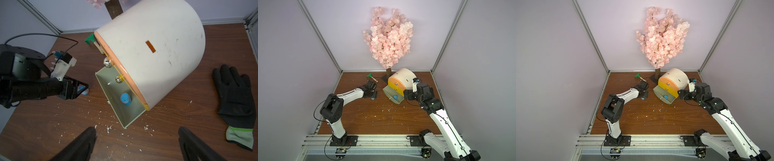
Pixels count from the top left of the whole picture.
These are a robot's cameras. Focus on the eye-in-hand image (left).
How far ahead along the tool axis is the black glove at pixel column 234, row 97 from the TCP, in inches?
Estimated 7.0 in.
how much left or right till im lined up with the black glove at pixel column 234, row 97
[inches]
I'd say 12.9 in right.
